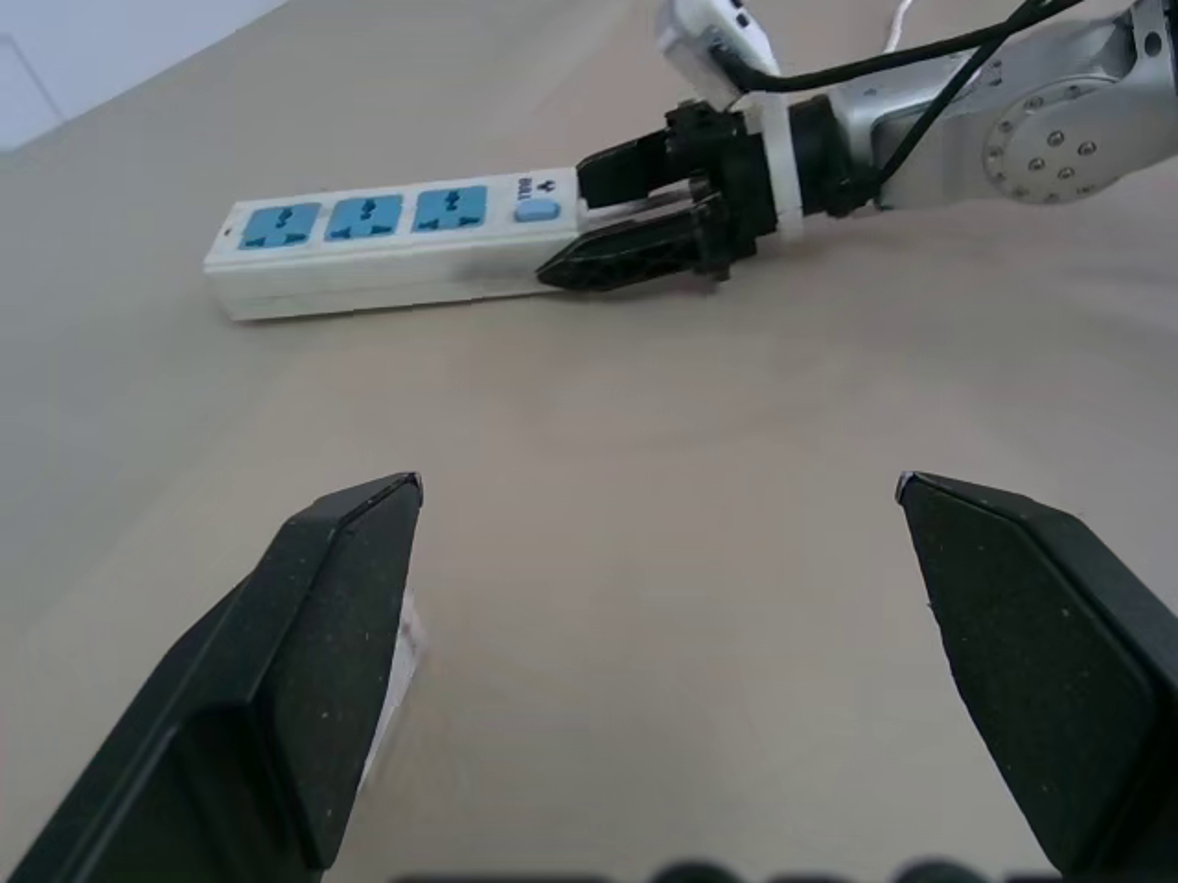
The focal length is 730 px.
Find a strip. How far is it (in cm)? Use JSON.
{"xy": [369, 241], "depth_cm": 33.0}
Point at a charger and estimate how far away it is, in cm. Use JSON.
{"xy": [407, 672], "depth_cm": 22.2}
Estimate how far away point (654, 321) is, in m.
0.332
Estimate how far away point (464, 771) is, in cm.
20.2
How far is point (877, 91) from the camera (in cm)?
28.7
